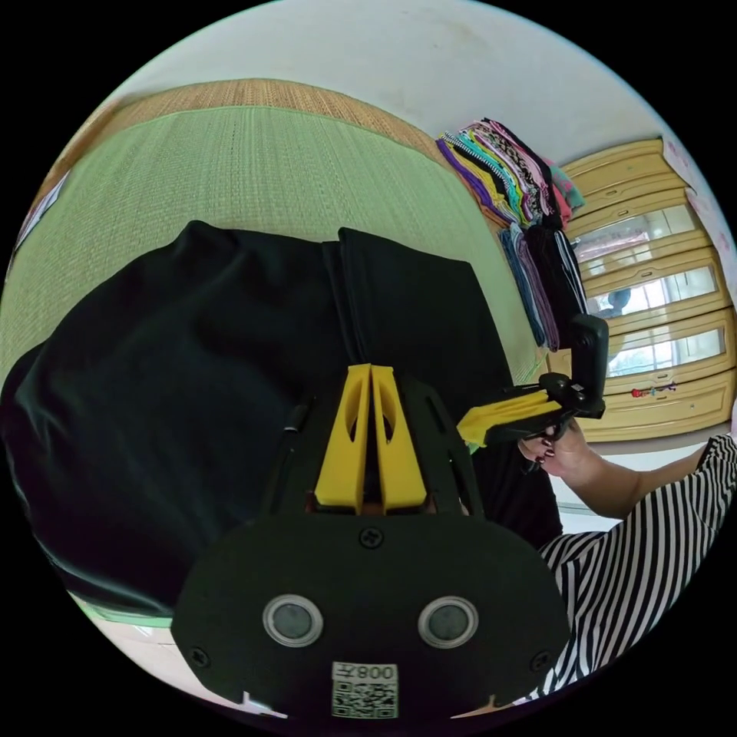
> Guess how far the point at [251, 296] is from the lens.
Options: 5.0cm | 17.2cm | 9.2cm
17.2cm
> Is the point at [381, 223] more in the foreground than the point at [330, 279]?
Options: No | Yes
No
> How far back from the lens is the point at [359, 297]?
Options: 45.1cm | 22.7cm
22.7cm
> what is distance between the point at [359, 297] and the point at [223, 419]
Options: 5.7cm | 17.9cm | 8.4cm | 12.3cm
17.9cm
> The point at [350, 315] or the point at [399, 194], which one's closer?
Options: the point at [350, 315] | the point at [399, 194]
the point at [350, 315]
